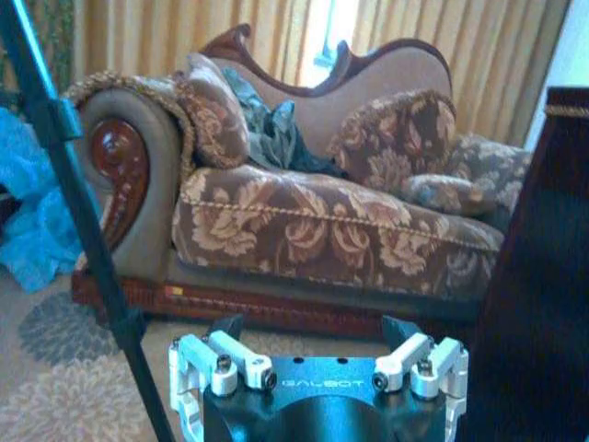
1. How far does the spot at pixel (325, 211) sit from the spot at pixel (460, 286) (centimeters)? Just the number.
56.6
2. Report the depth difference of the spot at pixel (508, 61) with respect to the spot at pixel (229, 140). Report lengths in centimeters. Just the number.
167.5
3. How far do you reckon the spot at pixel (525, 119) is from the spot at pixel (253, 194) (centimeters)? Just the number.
307.8
